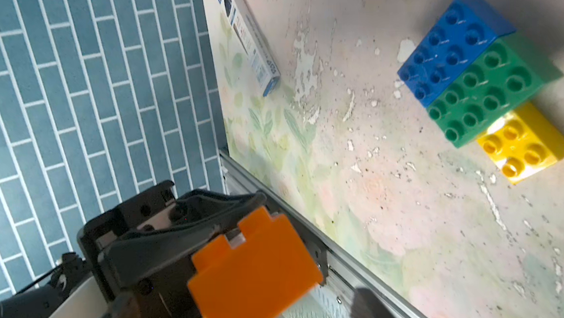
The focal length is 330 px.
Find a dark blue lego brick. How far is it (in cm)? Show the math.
Pixel: (470, 25)
Opposite edges: (433, 26), (467, 65)
Apparent span = sqrt((467 - 433)^2 + (65 - 26)^2) = 52 px
Real span: about 3.0 cm
Distance from the camera = focal length * real span / apparent span = 330 * 3.0 / 52 = 19.0 cm
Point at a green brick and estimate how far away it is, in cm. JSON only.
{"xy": [509, 73], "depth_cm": 18.2}
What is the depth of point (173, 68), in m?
0.743
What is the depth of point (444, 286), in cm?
30.6
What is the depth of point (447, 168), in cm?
27.4
